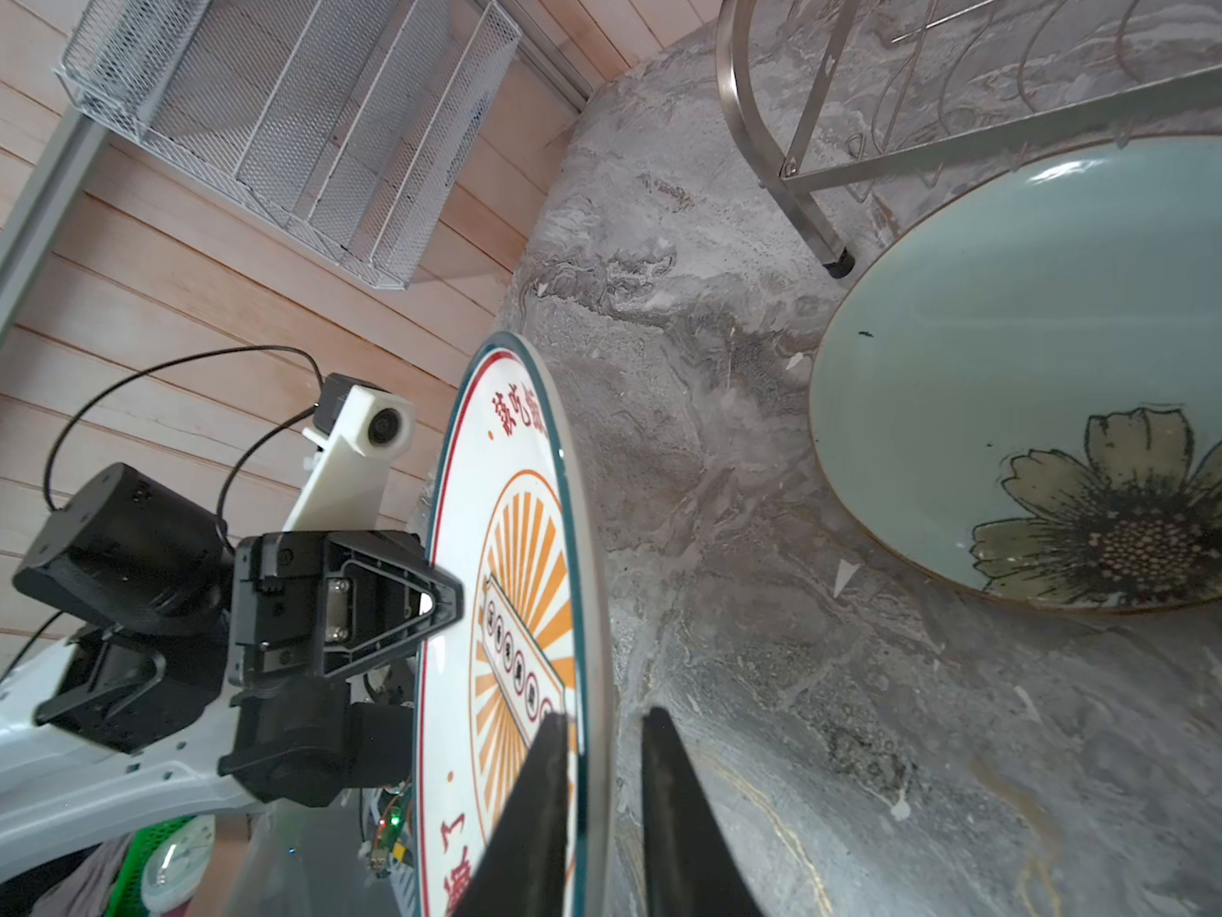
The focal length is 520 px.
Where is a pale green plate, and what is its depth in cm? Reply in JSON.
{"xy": [1099, 379], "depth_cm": 22.1}
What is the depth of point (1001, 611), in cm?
22.2
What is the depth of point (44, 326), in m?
0.540
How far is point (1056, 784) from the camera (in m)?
0.193
